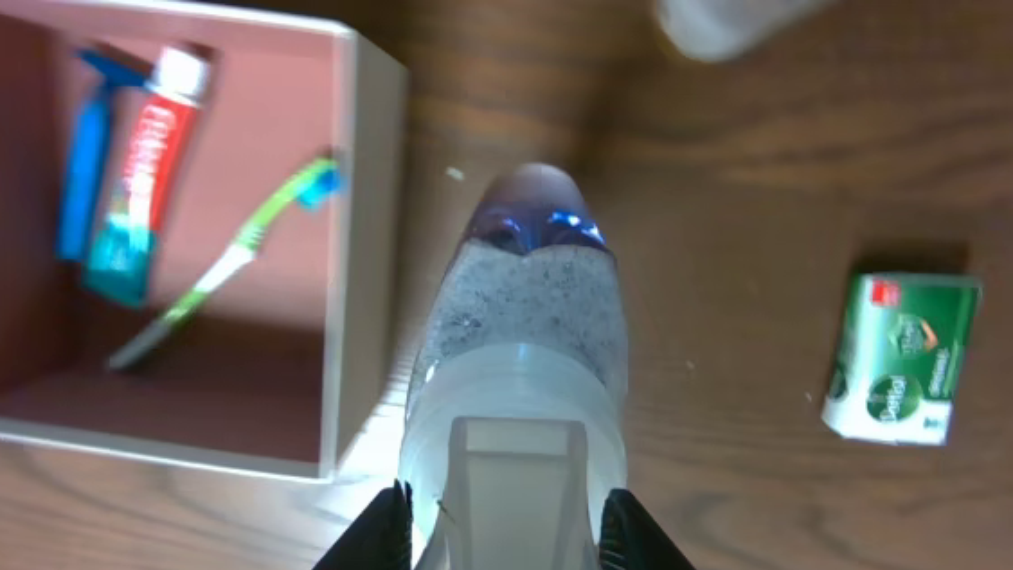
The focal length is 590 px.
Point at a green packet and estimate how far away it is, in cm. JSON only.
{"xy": [911, 311], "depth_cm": 28.5}
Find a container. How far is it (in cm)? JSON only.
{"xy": [251, 398], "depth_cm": 33.2}
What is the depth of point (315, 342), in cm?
33.7
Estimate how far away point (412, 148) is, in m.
0.31
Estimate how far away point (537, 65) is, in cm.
29.5
